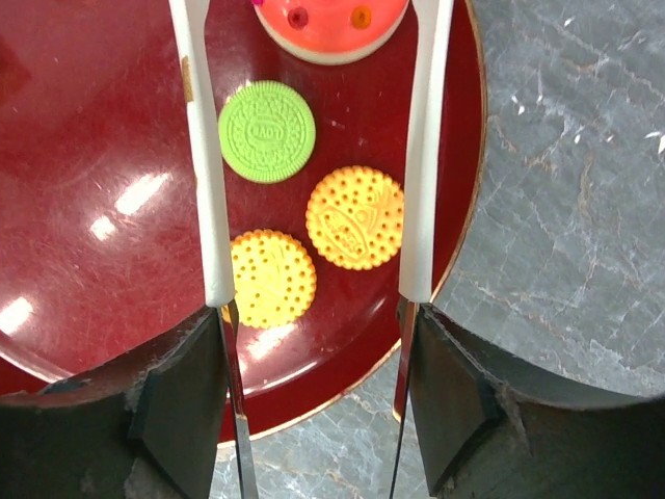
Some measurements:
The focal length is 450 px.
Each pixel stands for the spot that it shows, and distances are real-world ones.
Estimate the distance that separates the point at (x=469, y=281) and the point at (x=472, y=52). 0.108m.
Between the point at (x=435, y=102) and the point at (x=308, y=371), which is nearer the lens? The point at (x=435, y=102).
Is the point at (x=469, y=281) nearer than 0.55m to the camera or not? Yes.
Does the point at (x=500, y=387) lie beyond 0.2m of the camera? No.
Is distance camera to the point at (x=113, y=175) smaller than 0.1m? No.
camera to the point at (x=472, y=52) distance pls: 0.186m.
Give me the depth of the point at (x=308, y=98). 0.208m.
